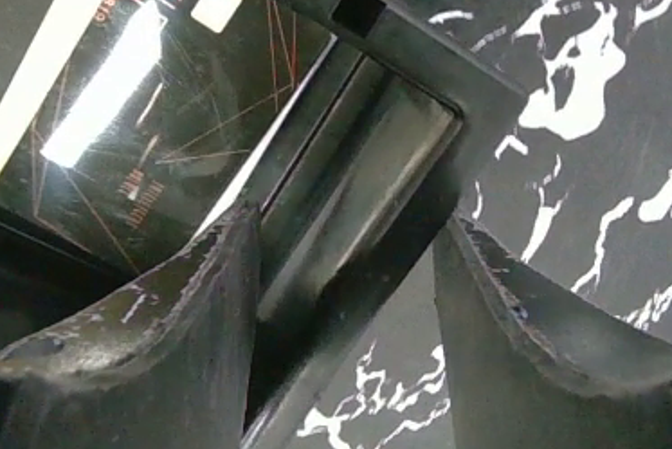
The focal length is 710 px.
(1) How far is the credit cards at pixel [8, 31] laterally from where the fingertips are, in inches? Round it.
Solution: Left 3 in
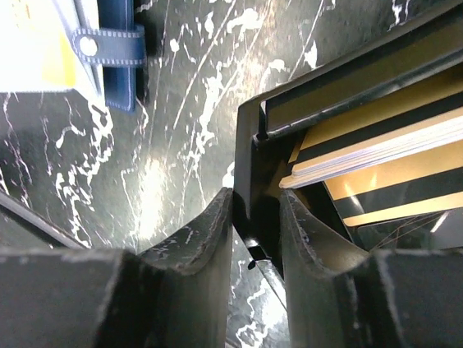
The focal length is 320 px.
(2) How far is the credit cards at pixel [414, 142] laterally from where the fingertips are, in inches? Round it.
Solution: Right 2 in
